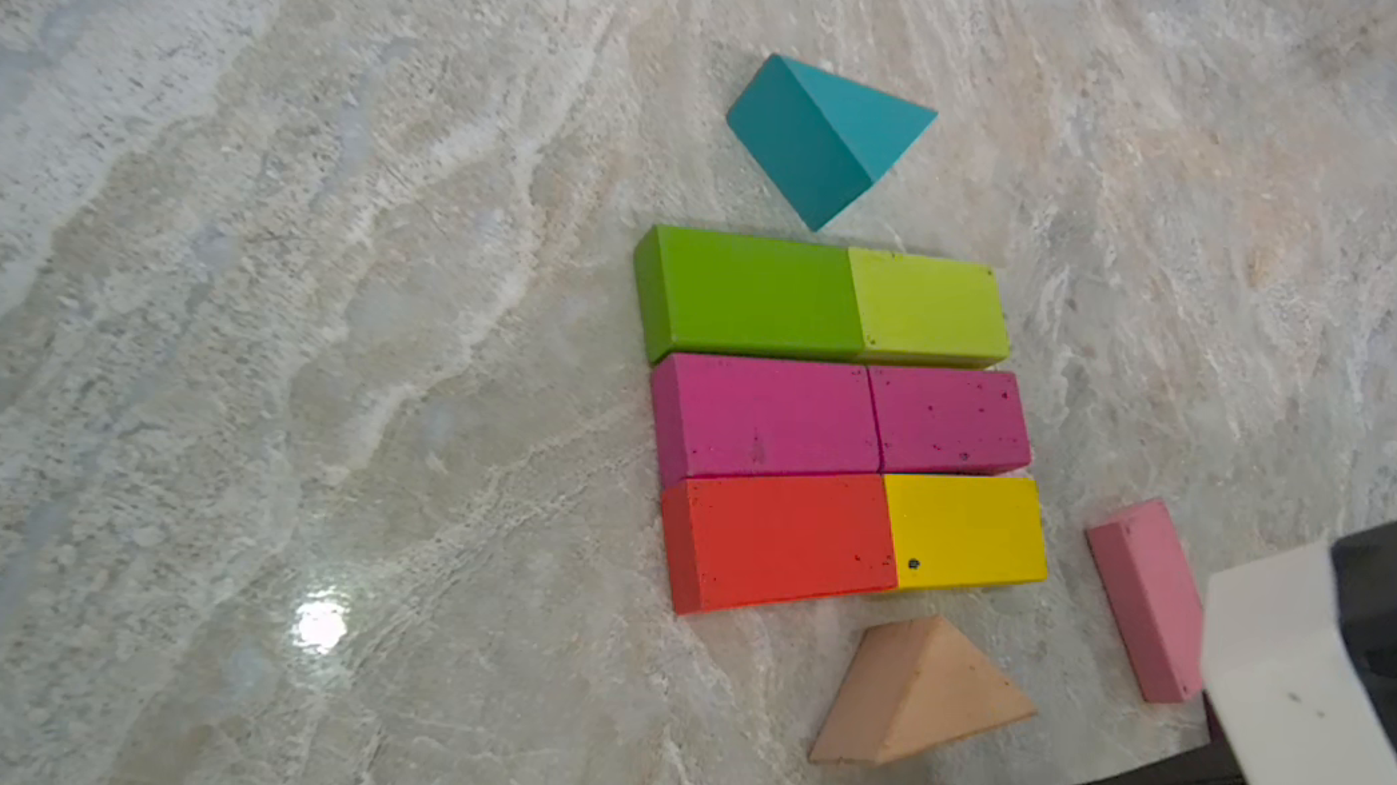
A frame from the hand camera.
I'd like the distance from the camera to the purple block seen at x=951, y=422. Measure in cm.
26.2
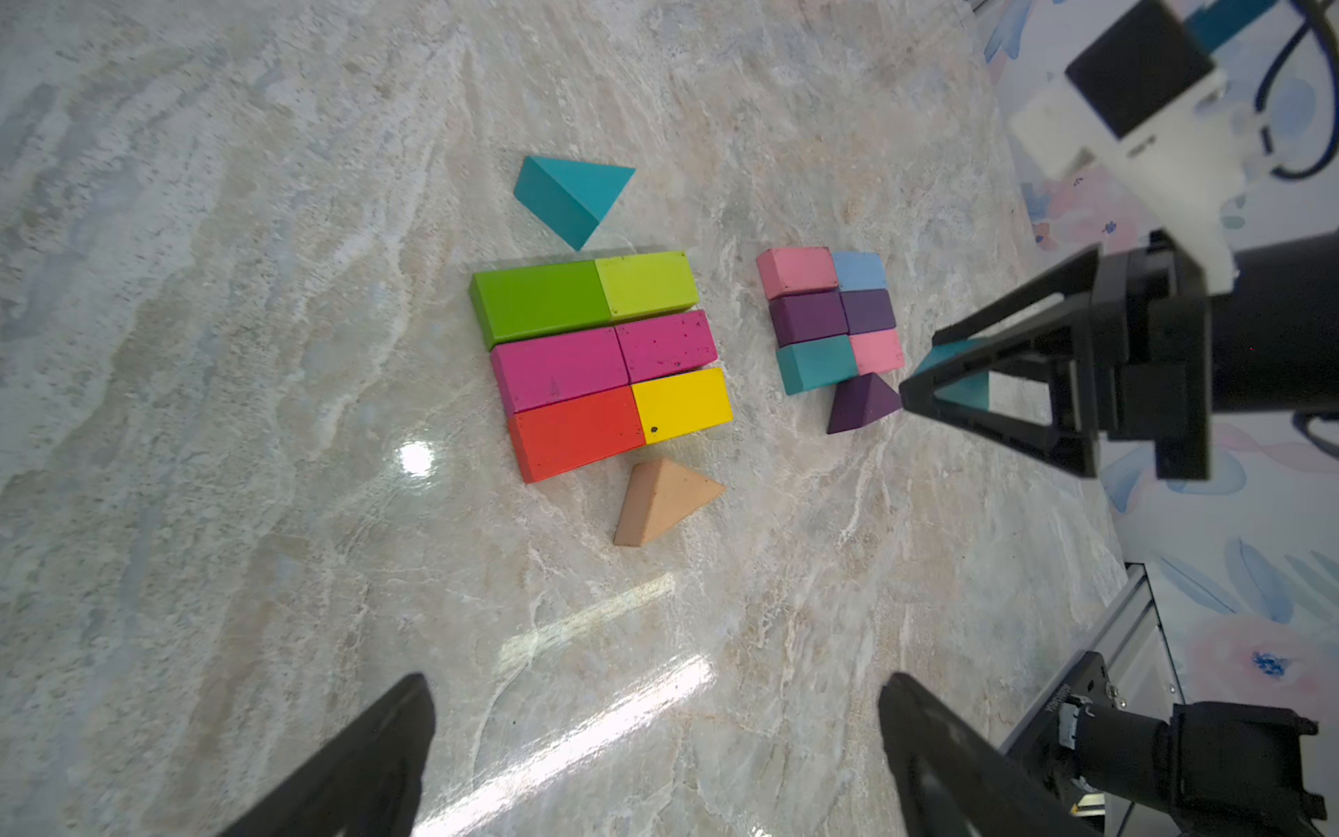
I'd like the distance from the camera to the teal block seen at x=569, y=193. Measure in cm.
22.0
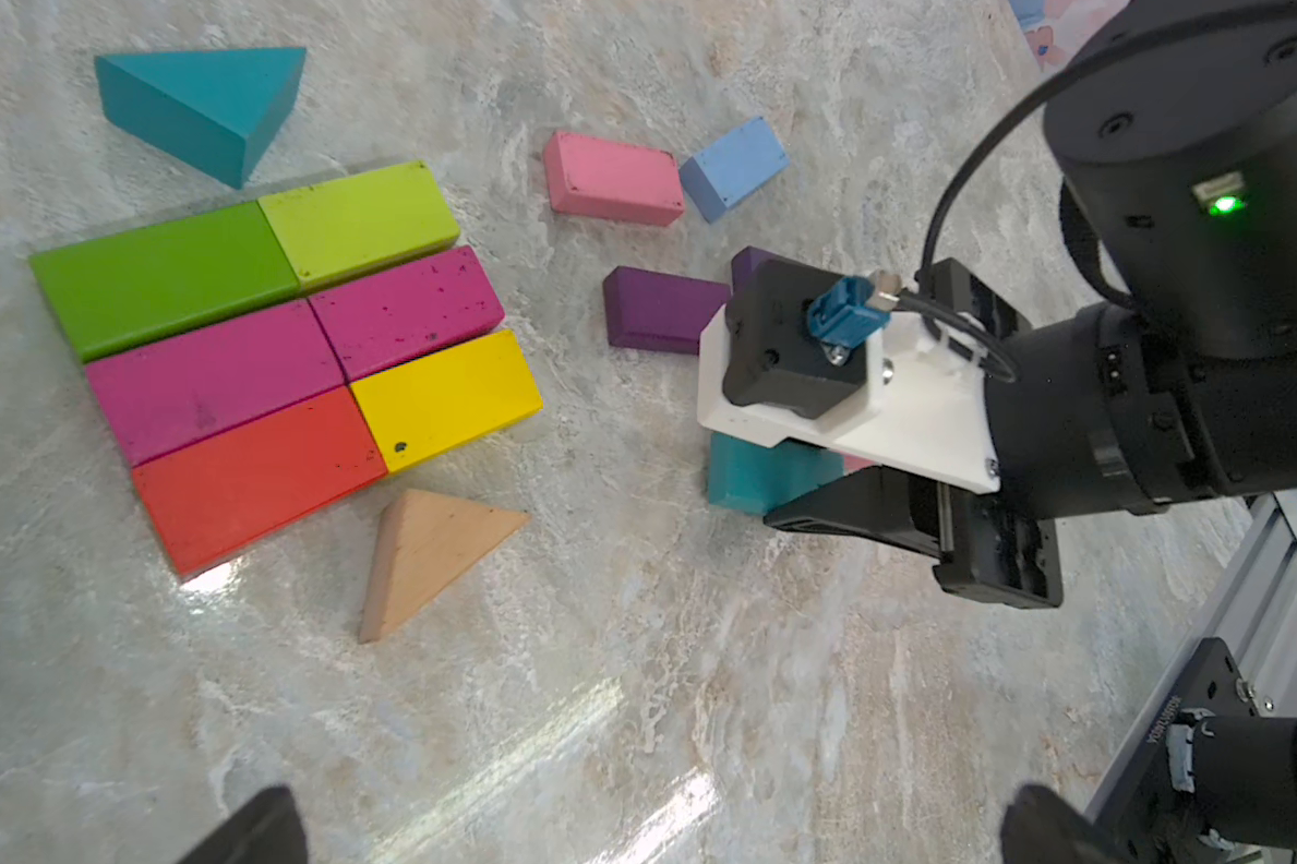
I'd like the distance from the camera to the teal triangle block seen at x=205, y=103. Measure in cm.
21.7
